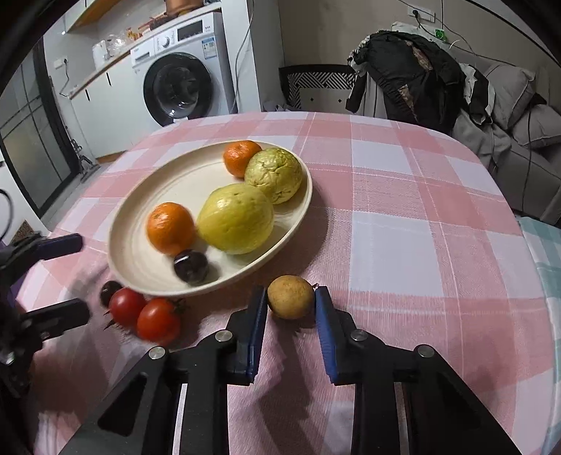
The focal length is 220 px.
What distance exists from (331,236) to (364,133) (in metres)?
0.213

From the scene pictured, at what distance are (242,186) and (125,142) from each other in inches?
74.51

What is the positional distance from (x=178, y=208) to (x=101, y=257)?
0.131m

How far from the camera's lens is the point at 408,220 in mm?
173

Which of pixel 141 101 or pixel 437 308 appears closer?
pixel 437 308

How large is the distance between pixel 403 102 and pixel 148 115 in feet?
4.823

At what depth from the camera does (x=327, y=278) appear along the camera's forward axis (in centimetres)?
14.6

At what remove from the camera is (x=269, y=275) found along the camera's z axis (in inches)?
6.01

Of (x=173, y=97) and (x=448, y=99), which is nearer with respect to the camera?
(x=448, y=99)

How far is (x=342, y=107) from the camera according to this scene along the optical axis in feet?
4.371

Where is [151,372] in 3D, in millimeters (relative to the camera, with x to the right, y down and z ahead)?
(-45, 48, 55)

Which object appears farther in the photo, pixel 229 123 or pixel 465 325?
pixel 229 123

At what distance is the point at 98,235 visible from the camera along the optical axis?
0.695 feet

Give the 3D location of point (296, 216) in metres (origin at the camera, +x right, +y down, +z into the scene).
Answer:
(0.013, -0.008, 0.173)

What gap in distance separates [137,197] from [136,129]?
1561mm

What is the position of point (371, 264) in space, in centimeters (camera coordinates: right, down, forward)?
(6.5, 2.6, 14.8)

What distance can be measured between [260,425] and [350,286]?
0.105 metres

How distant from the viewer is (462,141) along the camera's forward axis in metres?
0.580

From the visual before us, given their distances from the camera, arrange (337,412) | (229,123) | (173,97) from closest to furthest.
(337,412) → (229,123) → (173,97)

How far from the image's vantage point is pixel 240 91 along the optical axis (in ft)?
3.111

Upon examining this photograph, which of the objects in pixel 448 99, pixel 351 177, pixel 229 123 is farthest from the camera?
pixel 448 99

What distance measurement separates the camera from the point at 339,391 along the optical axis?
94 millimetres

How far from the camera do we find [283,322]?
12.8cm
